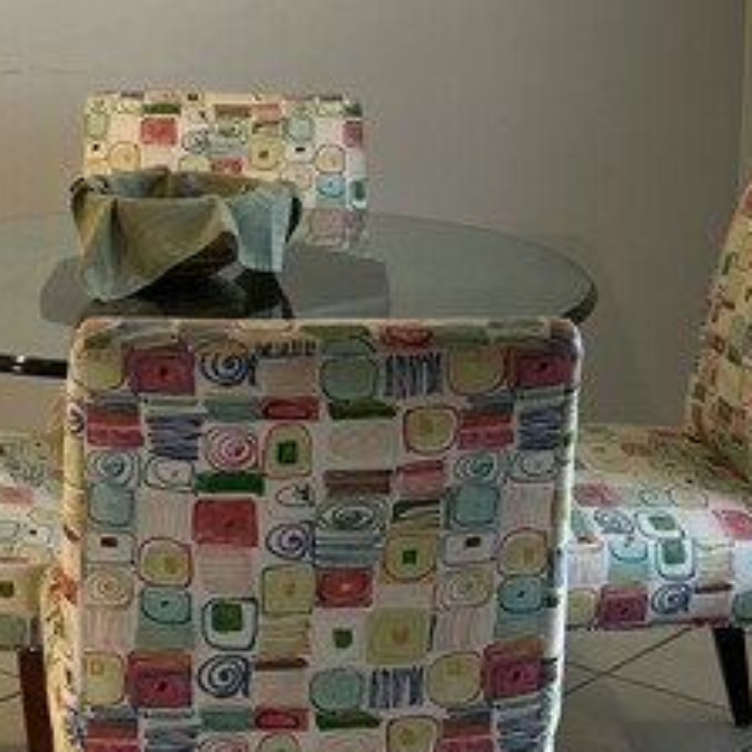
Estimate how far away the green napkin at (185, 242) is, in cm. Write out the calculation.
Edges: (77, 241), (301, 216)
Actual size ≈ 28.0 cm
Size in the image = √((301 - 77)² + (241 - 216)²) = 225 px
Focal length ≈ 2180 px
Depth = focal length × actual size / size in the image = 2180 × 28.0 / 225 = 271.3 cm
